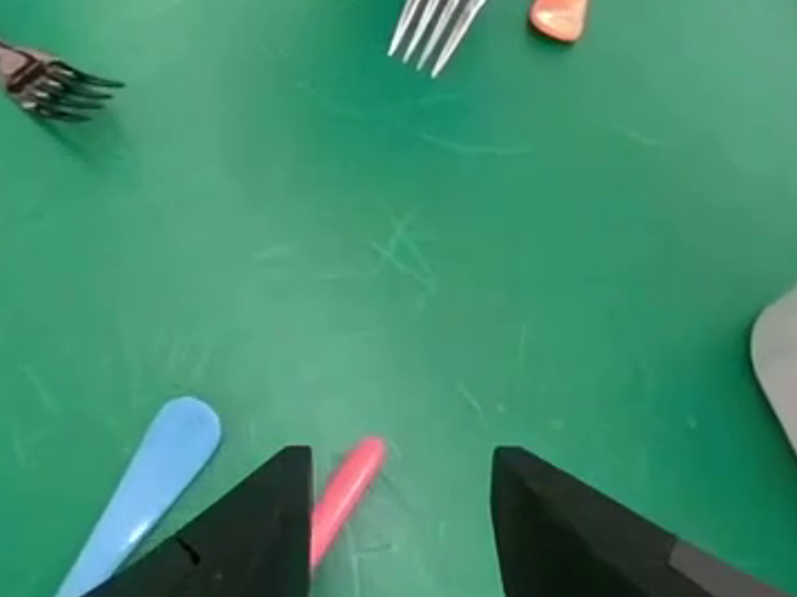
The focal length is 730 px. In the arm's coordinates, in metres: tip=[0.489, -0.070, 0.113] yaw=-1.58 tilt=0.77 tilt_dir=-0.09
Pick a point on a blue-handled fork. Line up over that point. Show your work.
Blue-handled fork: at (50, 87)
Where the gripper would land: (340, 568)
Offset right in the image ≈ -0.101 m
Offset up in the image ≈ 0.154 m
Image right, in the arm's axes = (cos(yaw), sin(yaw)) = (cos(-1.58), sin(-1.58)) = (-0.009, -1.000)
Image up, in the arm's axes = (-sin(yaw), cos(yaw)) = (1.000, -0.009)
Move = offset right × image right + offset up × image up = -0.101 × (-0.009, -1.000) + 0.154 × (1.000, -0.009) = (0.155, 0.100) m
Target = tip + move = (0.489, -0.070) + (0.155, 0.100) = (0.644, 0.030) m
Length of the move = √(0.155² + 0.100²) = 0.184 m
Lined up before moving (within 0.02 m)? 0.184 ≥ 0.02, so no
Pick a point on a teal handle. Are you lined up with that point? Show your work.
Teal handle: at (183, 433)
Where the gripper would land: (340, 568)
Offset right in the image ≈ -0.047 m
Offset up in the image ≈ 0.038 m
Image right, in the arm's axes = (cos(yaw), sin(yaw)) = (cos(-1.58), sin(-1.58)) = (-0.009, -1.000)
Image up, in the arm's axes = (-sin(yaw), cos(yaw)) = (1.000, -0.009)
Move = offset right × image right + offset up × image up = -0.047 × (-0.009, -1.000) + 0.038 × (1.000, -0.009) = (0.038, 0.047) m
Target = tip + move = (0.489, -0.070) + (0.038, 0.047) = (0.527, -0.023) m
Length of the move = √(0.038² + 0.047²) = 0.060 m
Lined up (within 0.02 m)? 0.060 ≥ 0.02, so no
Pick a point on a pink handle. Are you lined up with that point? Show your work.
Pink handle: at (361, 464)
Where the gripper would land: (340, 568)
Offset right in the image ≈ 0.005 m
Offset up in the image ≈ 0.027 m
Image right, in the arm's axes = (cos(yaw), sin(yaw)) = (cos(-1.58), sin(-1.58)) = (-0.009, -1.000)
Image up, in the arm's axes = (-sin(yaw), cos(yaw)) = (1.000, -0.009)
Move = offset right × image right + offset up × image up = 0.005 × (-0.009, -1.000) + 0.027 × (1.000, -0.009) = (0.027, -0.005) m
Target = tip + move = (0.489, -0.070) + (0.027, -0.005) = (0.516, -0.075) m
Length of the move = √(0.027² + (-0.005)²) = 0.027 m
Lined up (within 0.02 m)? 0.027 ≥ 0.02, so no
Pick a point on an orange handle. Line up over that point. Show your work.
Orange handle: at (559, 7)
Where the gripper would land: (340, 568)
Offset right in the image ≈ 0.084 m
Offset up in the image ≈ 0.213 m
Image right, in the arm's axes = (cos(yaw), sin(yaw)) = (cos(-1.58), sin(-1.58)) = (-0.009, -1.000)
Image up, in the arm's axes = (-sin(yaw), cos(yaw)) = (1.000, -0.009)
Move = offset right × image right + offset up × image up = 0.084 × (-0.009, -1.000) + 0.213 × (1.000, -0.009) = (0.212, -0.086) m
Target = tip + move = (0.489, -0.070) + (0.212, -0.086) = (0.701, -0.156) m
Length of the move = √(0.212² + (-0.086)²) = 0.229 m
Lined up before moving (within 0.02 m)? 0.229 ≥ 0.02, so no
